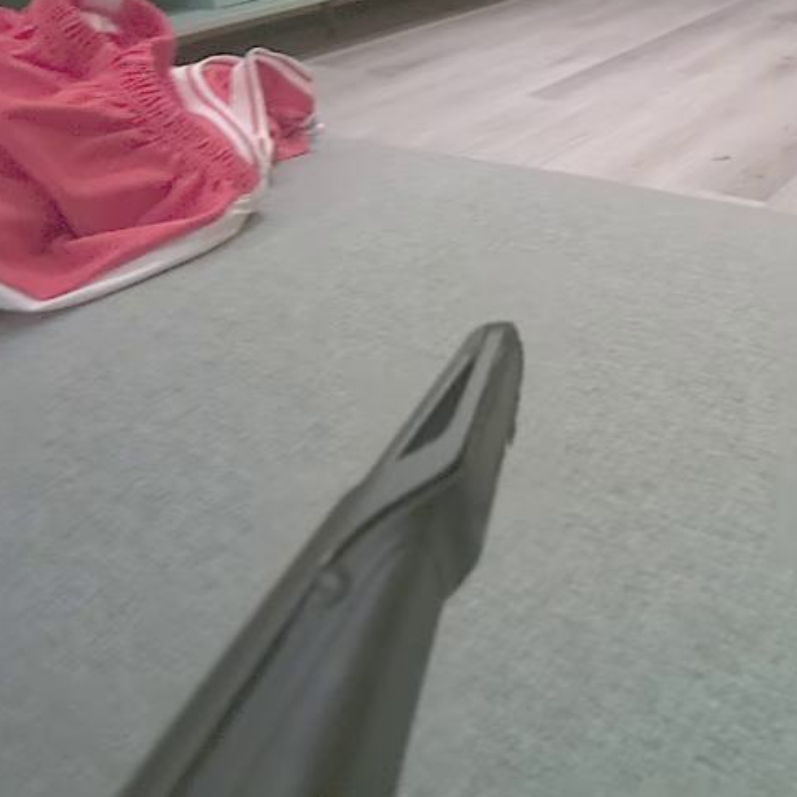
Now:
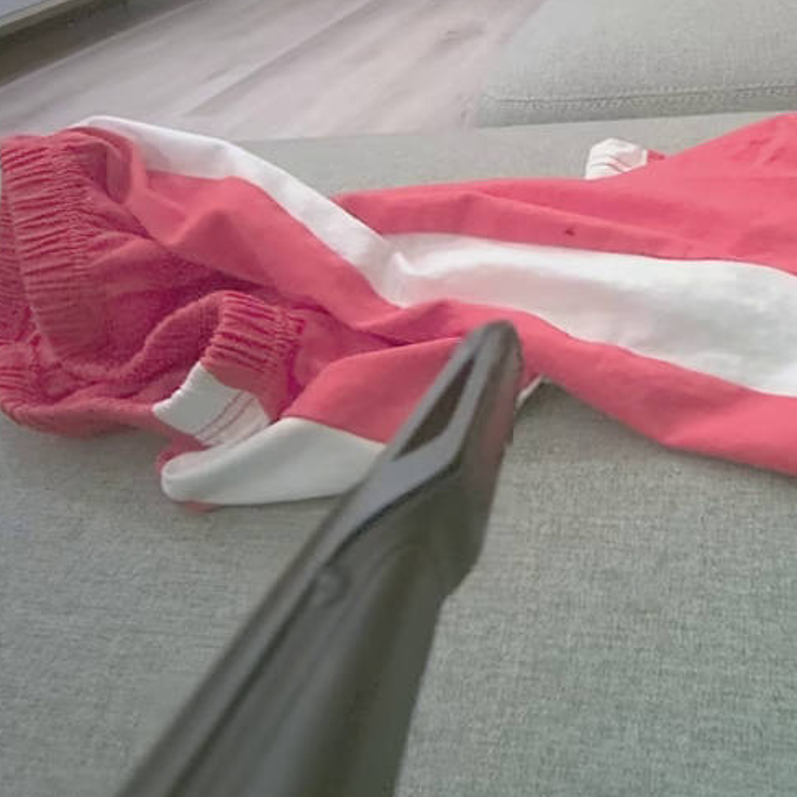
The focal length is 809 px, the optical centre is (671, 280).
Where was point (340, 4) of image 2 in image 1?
[685, 10]
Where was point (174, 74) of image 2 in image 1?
[527, 53]
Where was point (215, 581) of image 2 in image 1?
out of view
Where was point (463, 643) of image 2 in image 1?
out of view
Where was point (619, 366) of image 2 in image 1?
out of view
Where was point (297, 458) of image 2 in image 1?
out of view
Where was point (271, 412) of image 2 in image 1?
out of view
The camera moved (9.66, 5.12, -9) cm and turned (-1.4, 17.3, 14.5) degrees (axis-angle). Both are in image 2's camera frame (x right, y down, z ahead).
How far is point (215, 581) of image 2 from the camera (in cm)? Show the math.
Match in image 1: out of view, so can't triangulate
Estimated depth ≈ 20.0 cm
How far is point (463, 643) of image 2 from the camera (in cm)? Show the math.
Match in image 1: out of view, so can't triangulate
Estimated depth ≈ 18.1 cm
